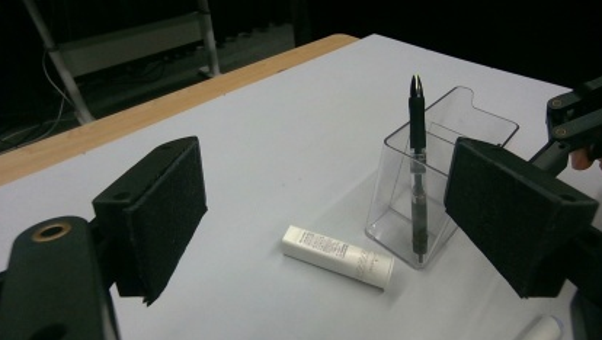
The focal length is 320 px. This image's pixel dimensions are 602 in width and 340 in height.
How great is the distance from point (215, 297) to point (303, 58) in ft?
1.67

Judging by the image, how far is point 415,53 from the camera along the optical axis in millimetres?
618

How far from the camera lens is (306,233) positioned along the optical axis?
0.26 metres

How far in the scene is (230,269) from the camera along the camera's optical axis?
10.11 inches

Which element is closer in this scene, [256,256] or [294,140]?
[256,256]

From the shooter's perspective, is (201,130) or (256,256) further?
(201,130)

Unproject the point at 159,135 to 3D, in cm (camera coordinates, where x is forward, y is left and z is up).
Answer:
(40.0, 18.0, 4.4)

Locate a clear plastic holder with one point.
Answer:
(447, 148)

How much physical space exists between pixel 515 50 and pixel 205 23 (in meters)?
1.50

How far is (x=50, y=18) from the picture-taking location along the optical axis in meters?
1.41

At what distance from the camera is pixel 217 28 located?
232.5 cm

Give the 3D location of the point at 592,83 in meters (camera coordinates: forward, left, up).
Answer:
(0.189, -0.177, 0.053)

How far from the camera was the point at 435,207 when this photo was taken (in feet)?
0.69

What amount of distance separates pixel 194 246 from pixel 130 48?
167.0 centimetres

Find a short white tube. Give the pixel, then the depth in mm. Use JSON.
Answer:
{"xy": [339, 256], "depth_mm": 243}

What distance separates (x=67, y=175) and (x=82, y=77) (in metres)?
1.81

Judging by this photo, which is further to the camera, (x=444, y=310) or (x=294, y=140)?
(x=294, y=140)

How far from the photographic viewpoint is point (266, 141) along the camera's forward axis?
1.285 feet

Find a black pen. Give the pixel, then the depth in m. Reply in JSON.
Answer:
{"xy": [418, 169], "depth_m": 0.206}

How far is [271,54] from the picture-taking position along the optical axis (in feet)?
7.35
